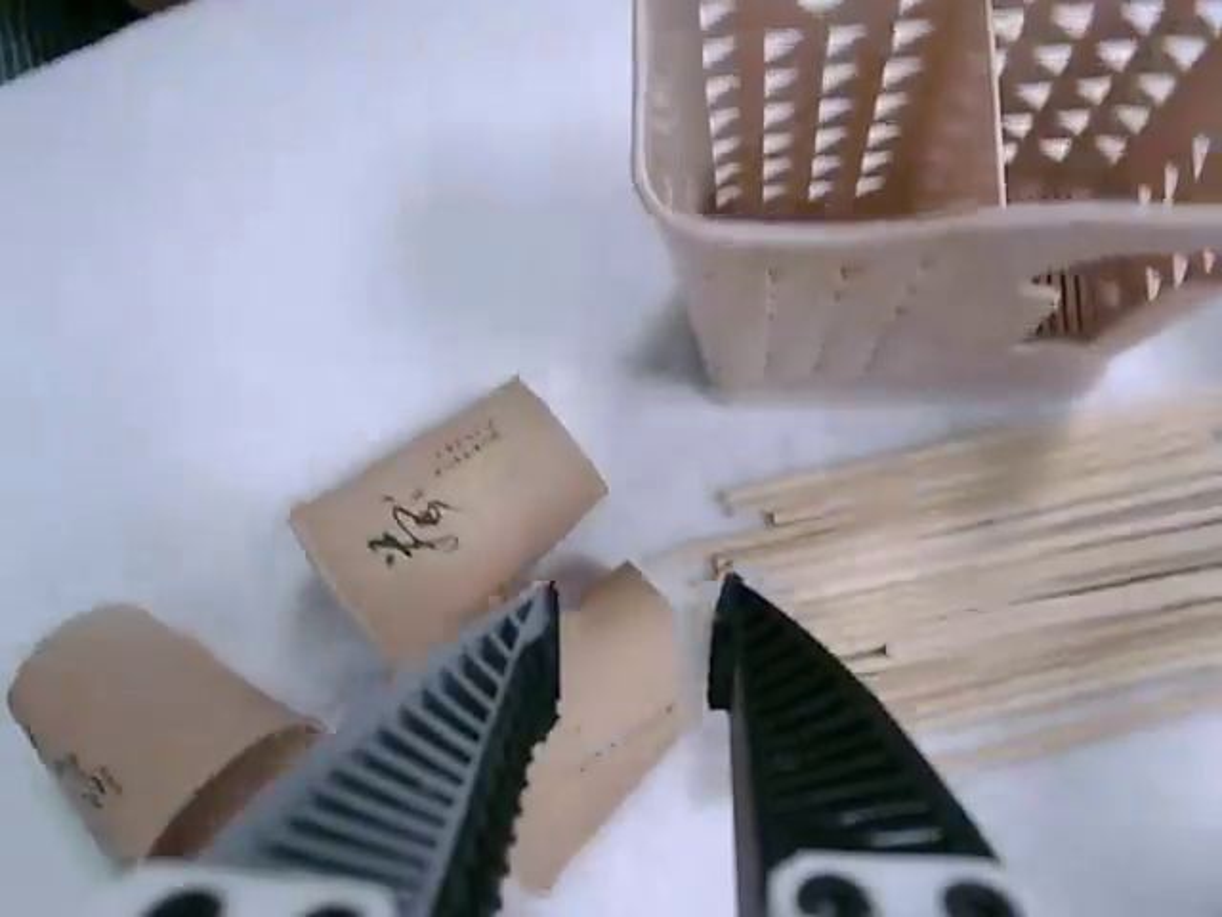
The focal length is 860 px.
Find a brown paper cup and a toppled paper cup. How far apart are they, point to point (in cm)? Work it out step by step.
Brown paper cup: pixel (159, 744), depth ≈ 25.4 cm
Toppled paper cup: pixel (617, 726), depth ≈ 24.8 cm
Gap in the image plane ≈ 13.5 cm
Depth gap = 25.4 - 24.8 = 0.6 cm
Straight-line distance = √(gap in the image plane² + depth gap²) = √(13.5² + 0.6²) = 13.5 cm
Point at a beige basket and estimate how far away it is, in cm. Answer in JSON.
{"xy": [905, 195], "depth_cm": 28.5}
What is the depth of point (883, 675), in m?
0.290
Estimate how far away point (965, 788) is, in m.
0.283
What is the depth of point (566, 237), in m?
0.339
